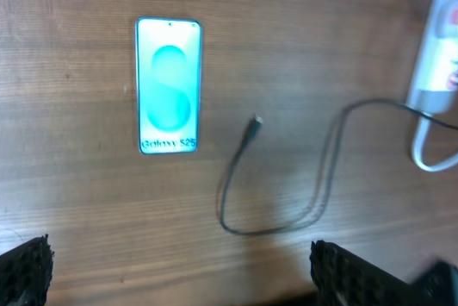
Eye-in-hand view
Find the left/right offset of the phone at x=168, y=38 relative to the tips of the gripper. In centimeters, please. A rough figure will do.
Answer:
I'd say 2 cm left.
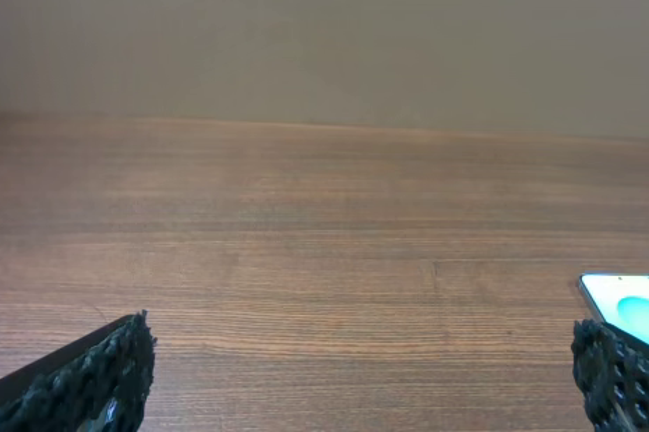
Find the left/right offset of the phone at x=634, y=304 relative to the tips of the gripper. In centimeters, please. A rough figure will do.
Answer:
I'd say 20 cm right.
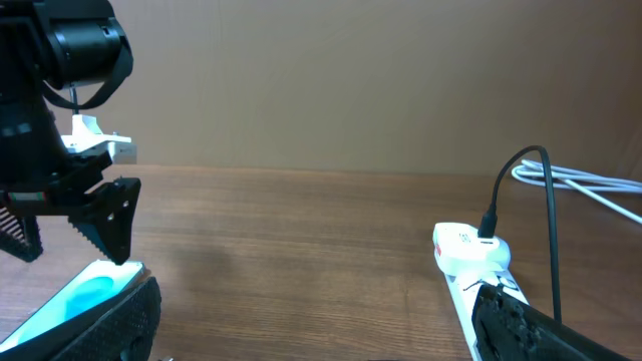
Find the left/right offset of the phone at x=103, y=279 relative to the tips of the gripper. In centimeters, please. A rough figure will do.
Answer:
I'd say 24 cm left.
